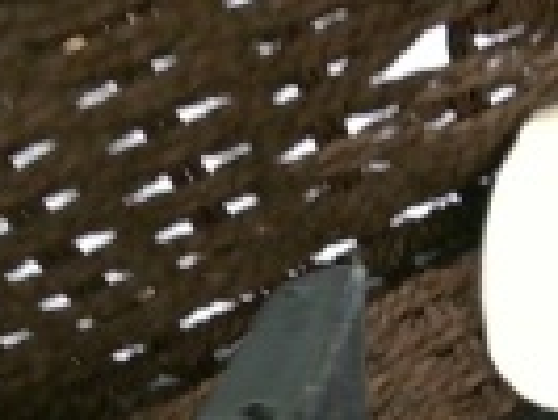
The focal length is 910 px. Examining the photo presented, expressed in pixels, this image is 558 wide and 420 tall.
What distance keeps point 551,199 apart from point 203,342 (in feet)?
0.276

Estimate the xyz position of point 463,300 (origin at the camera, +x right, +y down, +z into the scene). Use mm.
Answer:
(42, 20, 203)

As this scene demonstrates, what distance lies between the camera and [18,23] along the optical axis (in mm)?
145

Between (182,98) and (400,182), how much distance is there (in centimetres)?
5.3

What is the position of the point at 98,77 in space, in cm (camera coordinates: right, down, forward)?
(-2.7, -2.1, 15.5)

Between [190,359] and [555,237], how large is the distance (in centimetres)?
8.7

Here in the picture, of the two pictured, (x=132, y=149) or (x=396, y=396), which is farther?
(x=396, y=396)

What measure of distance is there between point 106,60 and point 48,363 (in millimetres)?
75

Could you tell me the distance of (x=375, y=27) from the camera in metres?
0.165

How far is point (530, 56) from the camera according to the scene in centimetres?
18.0

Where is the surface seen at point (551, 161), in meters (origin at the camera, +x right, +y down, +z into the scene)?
(0.058, -0.010, 0.187)

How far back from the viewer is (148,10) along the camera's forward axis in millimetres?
150

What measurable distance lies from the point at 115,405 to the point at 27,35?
9.6cm

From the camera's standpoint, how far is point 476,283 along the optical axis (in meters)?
0.204

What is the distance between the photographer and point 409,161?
0.190 meters

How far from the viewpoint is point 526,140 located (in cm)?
18.9

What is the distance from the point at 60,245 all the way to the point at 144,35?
46 millimetres

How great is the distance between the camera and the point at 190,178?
176 millimetres

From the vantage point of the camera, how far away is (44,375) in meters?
0.202
